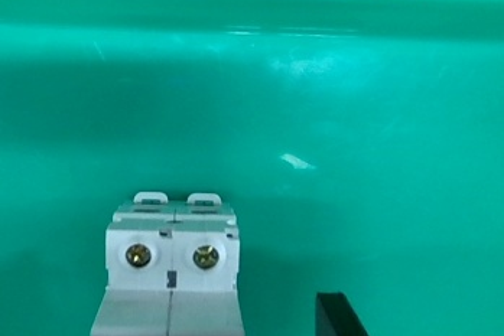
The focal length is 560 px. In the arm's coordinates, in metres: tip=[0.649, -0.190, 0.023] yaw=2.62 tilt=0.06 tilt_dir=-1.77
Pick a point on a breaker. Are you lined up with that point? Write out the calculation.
Breaker: pixel (171, 316)
Spot straight below the gripper: (151, 304)
Offset right in the image ≈ 0.007 m
Offset up in the image ≈ 0.008 m, ignoring height (the point only appears below the landing spot because of the viewpoint)
Image right, in the arm's axes = (cos(yaw), sin(yaw)) = (cos(2.62), sin(2.62)) = (-0.867, 0.498)
Image up, in the arm's axes = (-sin(yaw), cos(yaw)) = (-0.498, -0.867)
Move = offset right × image right + offset up × image up = 0.007 × (-0.867, 0.498) + 0.008 × (-0.498, -0.867) = (-0.010, -0.003) m
Goal = tip + move = (0.649, -0.190) + (-0.010, -0.003) = (0.639, -0.193) m
Distance to move = √((-0.010)² + (-0.003)²) = 0.010 m
Lined up (within 0.02 m)? 0.010 < 0.02, so yes
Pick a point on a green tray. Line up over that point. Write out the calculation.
Green tray: pixel (445, 129)
Spot straight below the gripper: (151, 304)
Offset right in the image ≈ 0.097 m
Offset up in the image ≈ 0.048 m
Image right, in the arm's axes = (cos(yaw), sin(yaw)) = (cos(2.62), sin(2.62)) = (-0.867, 0.498)
Image up, in the arm's axes = (-sin(yaw), cos(yaw)) = (-0.498, -0.867)
Move = offset right × image right + offset up × image up = 0.097 × (-0.867, 0.498) + 0.048 × (-0.498, -0.867) = (-0.108, 0.007) m
Goal = tip + move = (0.649, -0.190) + (-0.108, 0.007) = (0.541, -0.183) m
Distance to move = √((-0.108)² + 0.007²) = 0.108 m
Lined up before moving (within 0.02 m)? 0.108 ≥ 0.02, so no
